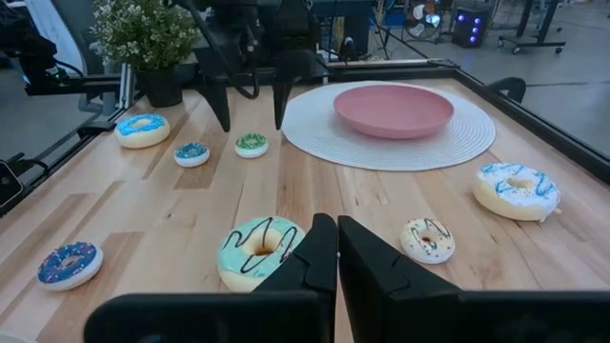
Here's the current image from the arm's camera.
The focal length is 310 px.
| the donut at (252, 144) depth | 45.3 centimetres |
| distance from camera to the spot at (161, 135) | 49.2 centimetres |
| measured distance the donut at (252, 144) to the spot at (4, 131) | 308.3 centimetres |
